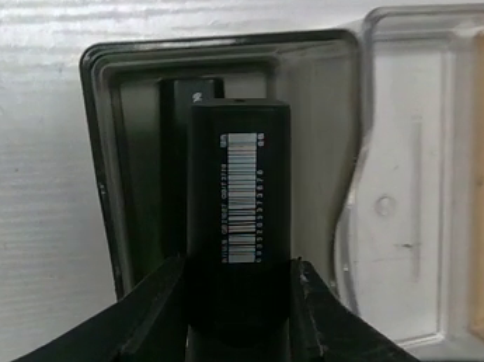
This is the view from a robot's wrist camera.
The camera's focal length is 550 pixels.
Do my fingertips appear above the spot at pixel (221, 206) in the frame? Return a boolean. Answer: false
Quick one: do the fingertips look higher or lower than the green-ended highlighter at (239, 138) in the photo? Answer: lower
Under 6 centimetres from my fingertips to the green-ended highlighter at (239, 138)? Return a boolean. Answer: true
